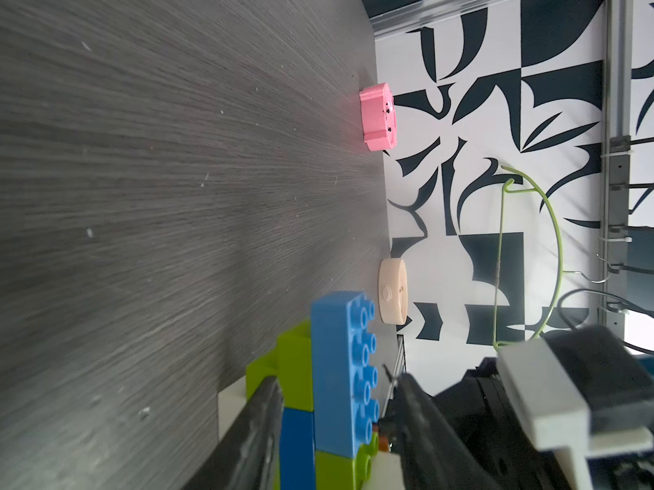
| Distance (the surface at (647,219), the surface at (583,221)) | 94 mm |
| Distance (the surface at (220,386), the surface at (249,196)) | 106 mm |
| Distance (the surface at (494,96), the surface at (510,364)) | 642 mm |
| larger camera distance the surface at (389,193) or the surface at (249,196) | The surface at (389,193) |
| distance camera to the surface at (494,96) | 578 mm |
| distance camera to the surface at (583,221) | 557 mm |
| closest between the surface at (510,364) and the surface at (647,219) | The surface at (510,364) |
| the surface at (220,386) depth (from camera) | 153 mm |
